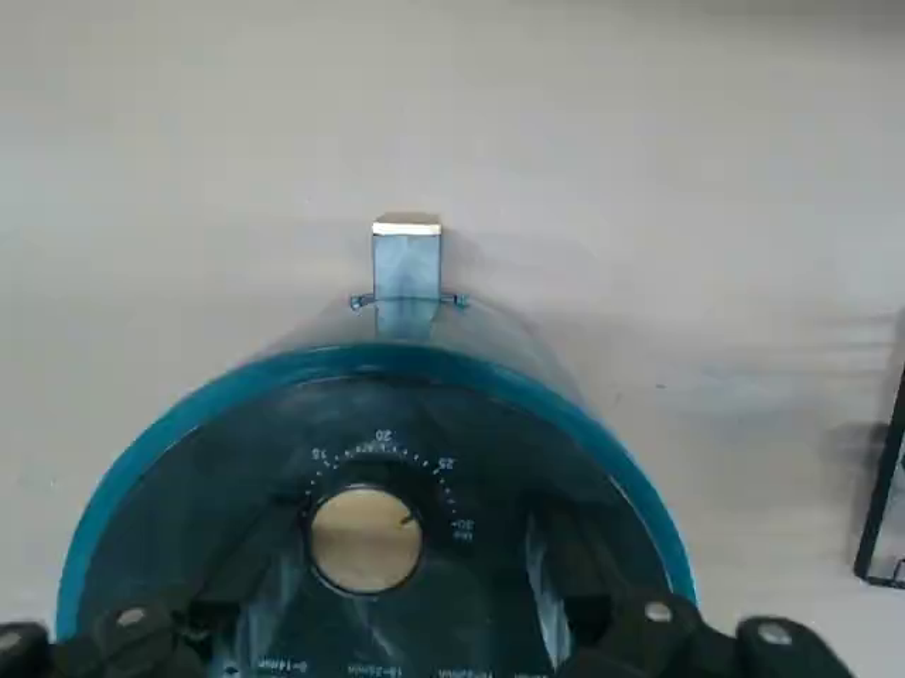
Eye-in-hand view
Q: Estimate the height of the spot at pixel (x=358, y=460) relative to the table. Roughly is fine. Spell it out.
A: Two hundred sixty-five millimetres.
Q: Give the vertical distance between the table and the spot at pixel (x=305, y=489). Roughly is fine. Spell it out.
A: Two hundred sixty-four millimetres.
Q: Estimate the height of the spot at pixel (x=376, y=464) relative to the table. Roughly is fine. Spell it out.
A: Two hundred sixty-seven millimetres.
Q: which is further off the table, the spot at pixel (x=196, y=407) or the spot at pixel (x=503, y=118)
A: The spot at pixel (x=196, y=407).
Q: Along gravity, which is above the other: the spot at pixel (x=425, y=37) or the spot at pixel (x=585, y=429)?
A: The spot at pixel (x=585, y=429).
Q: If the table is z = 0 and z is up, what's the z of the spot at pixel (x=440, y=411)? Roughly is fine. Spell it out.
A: Two hundred sixty-four millimetres.
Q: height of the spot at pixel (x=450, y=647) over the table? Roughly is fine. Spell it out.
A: Two hundred sixty-three millimetres.
